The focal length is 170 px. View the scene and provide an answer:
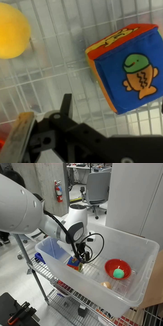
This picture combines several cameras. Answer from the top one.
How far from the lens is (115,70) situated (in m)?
0.164

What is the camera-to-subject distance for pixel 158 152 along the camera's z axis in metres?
0.083

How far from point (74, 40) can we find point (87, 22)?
0.032 metres

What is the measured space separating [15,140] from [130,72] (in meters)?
0.118

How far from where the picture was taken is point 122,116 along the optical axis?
0.294 metres

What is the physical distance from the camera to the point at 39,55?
0.256 metres

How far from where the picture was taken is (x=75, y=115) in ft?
0.962

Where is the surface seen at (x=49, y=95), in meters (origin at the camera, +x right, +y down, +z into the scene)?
(-0.054, 0.024, 0.280)

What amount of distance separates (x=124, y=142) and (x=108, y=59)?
0.090 meters

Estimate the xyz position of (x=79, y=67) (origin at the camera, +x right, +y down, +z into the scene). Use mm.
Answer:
(-3, -22, 262)

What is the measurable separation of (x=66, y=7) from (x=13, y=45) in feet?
0.303

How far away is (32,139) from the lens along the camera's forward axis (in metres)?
0.100

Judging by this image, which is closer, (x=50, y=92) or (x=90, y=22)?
(x=90, y=22)

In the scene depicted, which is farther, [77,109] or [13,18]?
[77,109]

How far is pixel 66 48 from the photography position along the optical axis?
252 mm

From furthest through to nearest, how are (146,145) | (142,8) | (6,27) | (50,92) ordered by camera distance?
(50,92) > (142,8) > (6,27) > (146,145)

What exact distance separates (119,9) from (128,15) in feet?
0.051

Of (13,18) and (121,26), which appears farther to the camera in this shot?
(121,26)

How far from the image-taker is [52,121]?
0.369ft

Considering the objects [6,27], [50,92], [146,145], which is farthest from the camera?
[50,92]

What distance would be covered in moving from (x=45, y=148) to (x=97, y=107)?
0.180m

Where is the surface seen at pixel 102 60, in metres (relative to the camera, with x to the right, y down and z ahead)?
(0.020, -0.020, 0.161)

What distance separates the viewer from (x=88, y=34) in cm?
24.5
